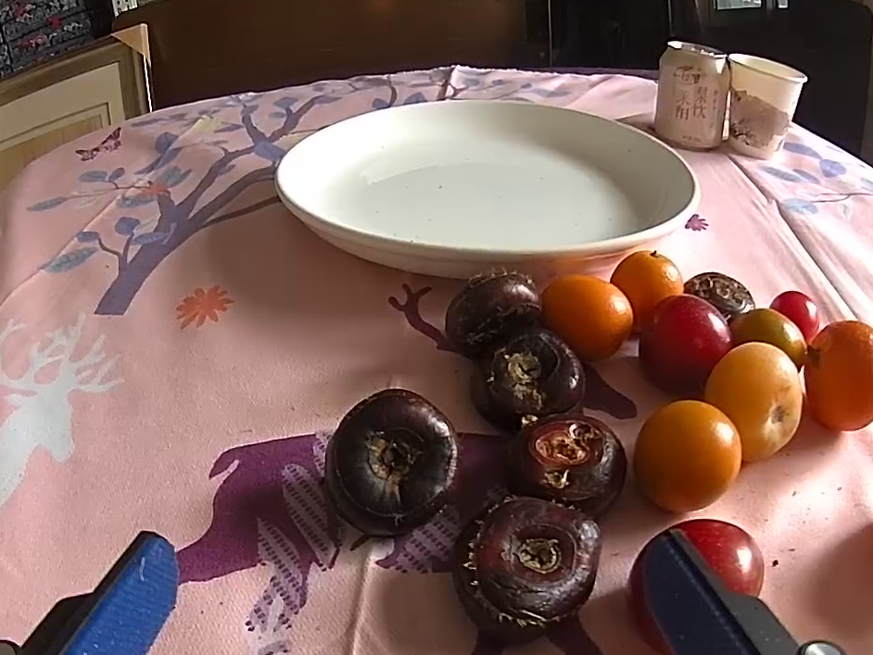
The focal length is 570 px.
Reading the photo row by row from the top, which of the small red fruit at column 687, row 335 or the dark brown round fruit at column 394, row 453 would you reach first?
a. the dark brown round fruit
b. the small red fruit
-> b.
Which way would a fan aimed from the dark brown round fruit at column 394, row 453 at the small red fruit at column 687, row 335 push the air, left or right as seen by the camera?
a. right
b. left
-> a.
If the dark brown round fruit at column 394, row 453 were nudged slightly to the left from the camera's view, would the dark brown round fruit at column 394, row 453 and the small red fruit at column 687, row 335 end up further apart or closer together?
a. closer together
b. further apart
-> b.
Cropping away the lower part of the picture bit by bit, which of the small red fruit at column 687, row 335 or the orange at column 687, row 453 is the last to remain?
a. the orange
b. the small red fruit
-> b.
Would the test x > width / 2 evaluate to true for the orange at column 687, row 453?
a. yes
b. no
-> a.
